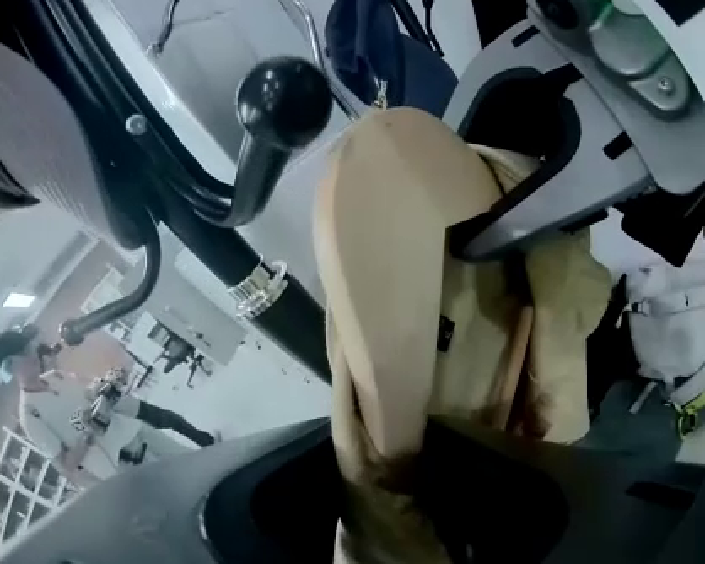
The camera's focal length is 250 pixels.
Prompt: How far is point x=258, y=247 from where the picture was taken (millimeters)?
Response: Point x=258, y=247 sits 365 millimeters from the camera.

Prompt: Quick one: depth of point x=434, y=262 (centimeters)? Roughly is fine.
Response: In camera coordinates, point x=434, y=262 has a depth of 9 centimeters.

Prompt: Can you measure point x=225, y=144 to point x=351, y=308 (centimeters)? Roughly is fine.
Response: A string stretched from point x=225, y=144 to point x=351, y=308 would measure 43 centimeters.

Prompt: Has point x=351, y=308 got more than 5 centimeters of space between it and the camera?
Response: Yep

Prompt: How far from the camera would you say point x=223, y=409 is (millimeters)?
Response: In camera coordinates, point x=223, y=409 has a depth of 2070 millimeters.

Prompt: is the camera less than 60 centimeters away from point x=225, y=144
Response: Yep

